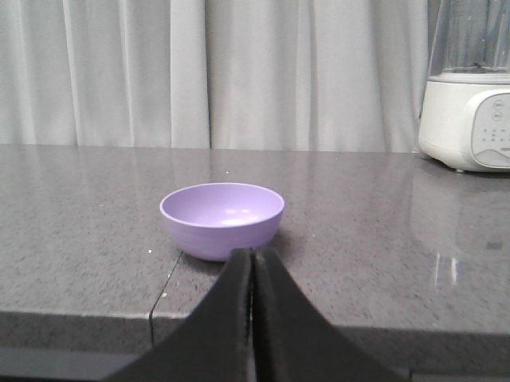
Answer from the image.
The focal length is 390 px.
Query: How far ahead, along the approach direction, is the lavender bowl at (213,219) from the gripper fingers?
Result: 32.4 cm forward.
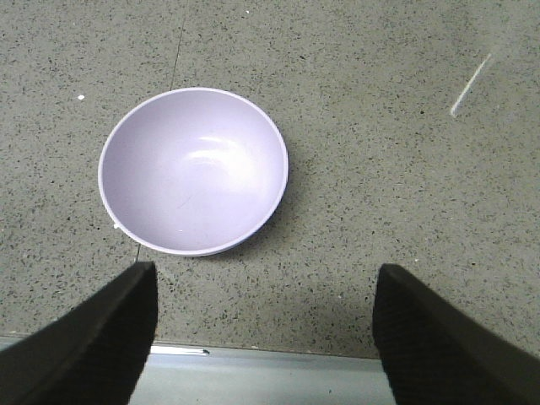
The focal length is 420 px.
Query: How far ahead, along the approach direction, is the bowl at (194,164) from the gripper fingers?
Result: 23.2 cm forward.
